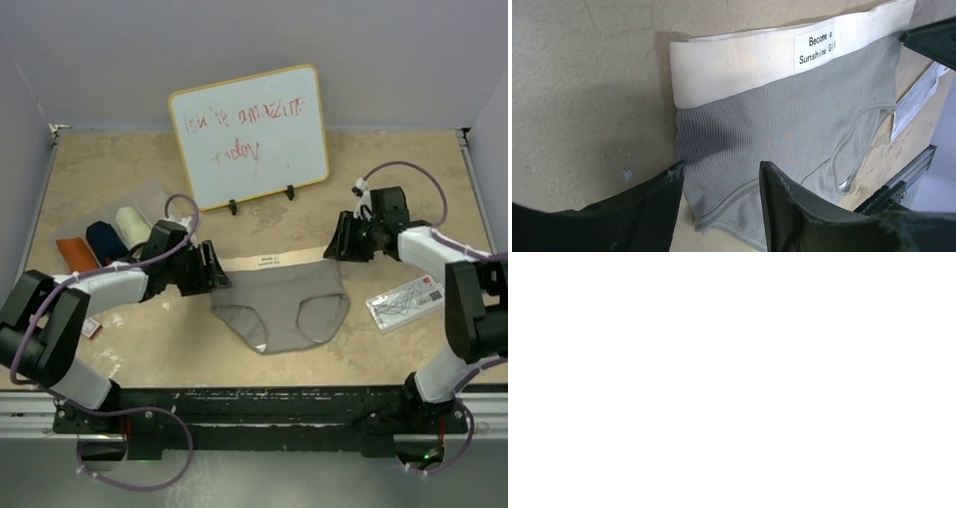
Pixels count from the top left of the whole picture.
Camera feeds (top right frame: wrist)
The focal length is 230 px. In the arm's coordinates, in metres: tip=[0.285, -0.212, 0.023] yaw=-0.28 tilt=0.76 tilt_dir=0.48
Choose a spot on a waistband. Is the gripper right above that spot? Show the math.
Waistband: pixel (737, 68)
Where the gripper would land: (711, 155)
Offset right in the picture: about 0.021 m
Offset up in the picture: about 0.060 m
Picture right, in the arm's axes = (cos(yaw), sin(yaw)) = (cos(-0.28), sin(-0.28)) = (0.961, -0.276)
Picture up, in the arm's axes = (-sin(yaw), cos(yaw)) = (0.276, 0.961)
Move = offset right * picture right + offset up * picture up = 0.021 * (0.961, -0.276) + 0.060 * (0.276, 0.961) = (0.037, 0.052) m
Goal = tip + move = (0.285, -0.212) + (0.037, 0.052) = (0.322, -0.160) m
Distance to move = sqrt(0.037^2 + 0.052^2) = 0.064 m
Lined up (within 0.02 m)? 0.064 >= 0.02, so no
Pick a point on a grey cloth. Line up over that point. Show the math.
Grey cloth: pixel (785, 121)
Where the gripper would land: (711, 155)
Offset right in the picture: about 0.074 m
Offset up in the picture: about 0.013 m
Picture right, in the arm's axes = (cos(yaw), sin(yaw)) = (cos(-0.28), sin(-0.28)) = (0.961, -0.276)
Picture up, in the arm's axes = (-sin(yaw), cos(yaw)) = (0.276, 0.961)
Move = offset right * picture right + offset up * picture up = 0.074 * (0.961, -0.276) + 0.013 * (0.276, 0.961) = (0.075, -0.008) m
Goal = tip + move = (0.285, -0.212) + (0.075, -0.008) = (0.360, -0.220) m
Distance to move = sqrt(0.075^2 + (-0.008)^2) = 0.075 m
Lined up before moving (within 0.02 m)? 0.075 >= 0.02, so no
